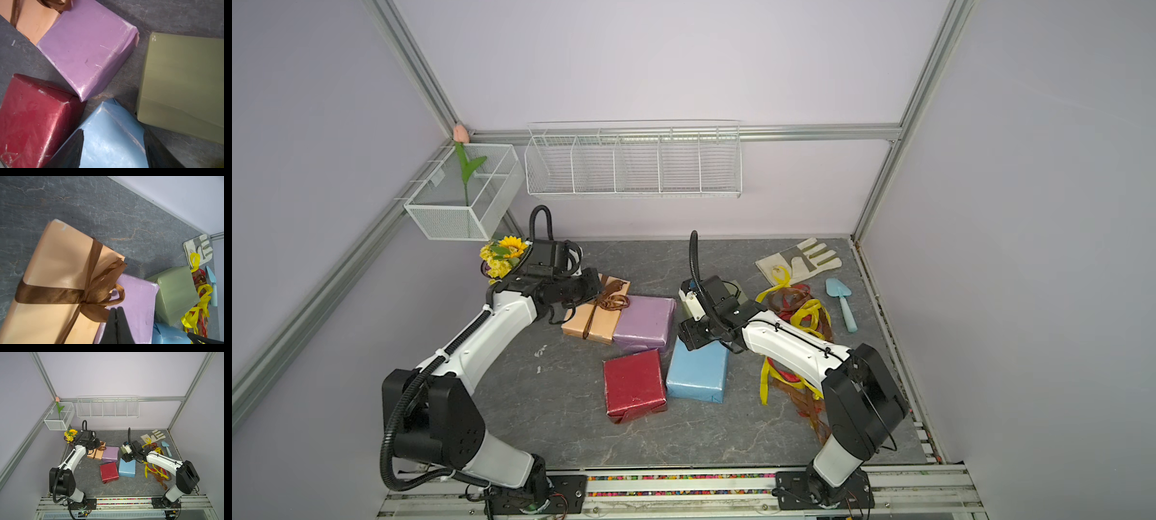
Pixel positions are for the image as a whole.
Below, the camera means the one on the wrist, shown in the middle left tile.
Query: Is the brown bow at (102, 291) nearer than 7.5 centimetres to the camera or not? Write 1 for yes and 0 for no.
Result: 0
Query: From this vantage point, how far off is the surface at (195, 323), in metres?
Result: 0.401 metres
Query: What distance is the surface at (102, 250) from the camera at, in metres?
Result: 0.143 metres
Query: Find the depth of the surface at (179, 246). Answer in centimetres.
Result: 43.9 centimetres
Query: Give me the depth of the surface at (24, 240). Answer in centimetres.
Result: 20.8 centimetres
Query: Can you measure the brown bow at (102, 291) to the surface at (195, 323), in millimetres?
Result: 503 millimetres
